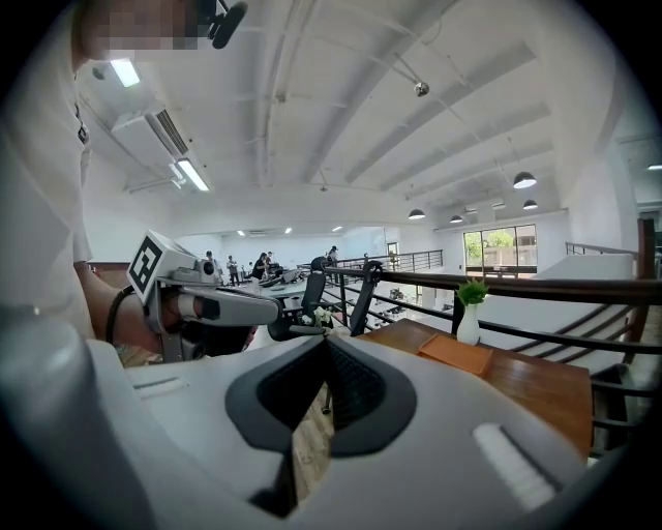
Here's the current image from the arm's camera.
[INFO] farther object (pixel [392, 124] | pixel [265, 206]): pixel [265, 206]
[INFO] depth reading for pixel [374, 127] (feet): 8.5
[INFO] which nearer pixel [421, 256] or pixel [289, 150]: pixel [289, 150]
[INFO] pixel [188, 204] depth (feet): 11.4
